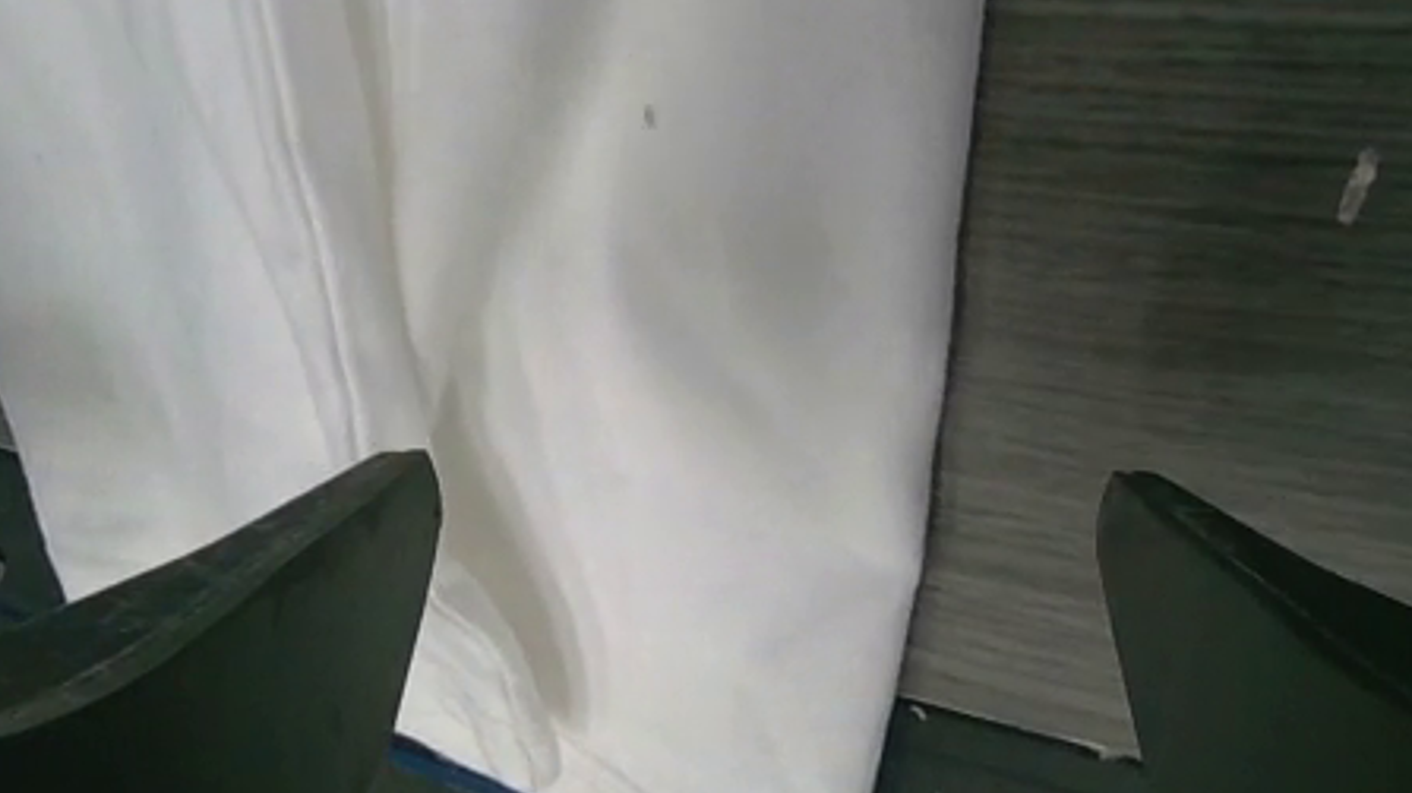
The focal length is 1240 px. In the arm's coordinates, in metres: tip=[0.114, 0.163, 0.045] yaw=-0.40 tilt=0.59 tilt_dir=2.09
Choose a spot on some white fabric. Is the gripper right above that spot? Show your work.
White fabric: at (418, 11)
Spot straight below the gripper: (855, 389)
Error right in the image: about -0.066 m
Error up in the image: about 0.044 m
Image right, in the arm's axes = (cos(yaw), sin(yaw)) = (cos(-0.40), sin(-0.40)) = (0.921, -0.389)
Image up, in the arm's axes = (-sin(yaw), cos(yaw)) = (0.389, 0.921)
Move = error right * image right + error up * image up = -0.066 * (0.921, -0.389) + 0.044 * (0.389, 0.921) = (-0.044, 0.066) m
New position = tip + move = (0.114, 0.163) + (-0.044, 0.066) = (0.070, 0.229) m
Length of the move = sqrt((-0.044)^2 + 0.066^2) = 0.079 m
Lined up (within 0.02 m)? 0.079 >= 0.02, so no
